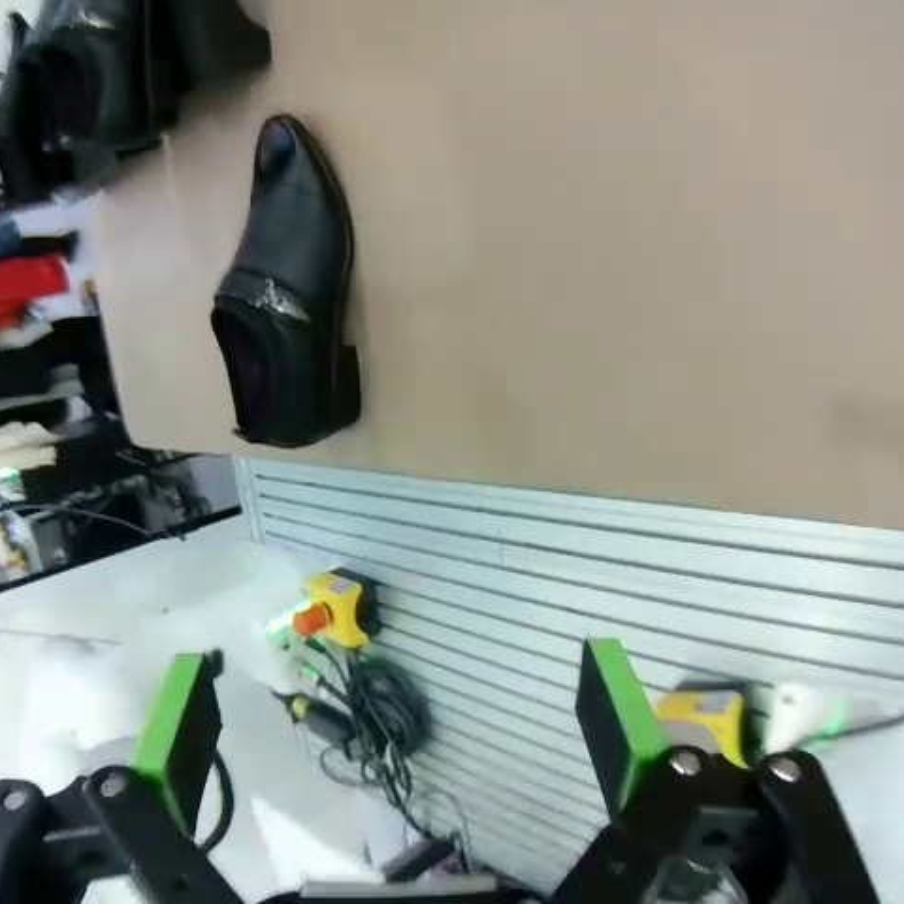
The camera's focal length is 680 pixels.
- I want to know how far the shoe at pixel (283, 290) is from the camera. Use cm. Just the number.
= 49.2
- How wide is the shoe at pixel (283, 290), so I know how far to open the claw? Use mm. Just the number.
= 100
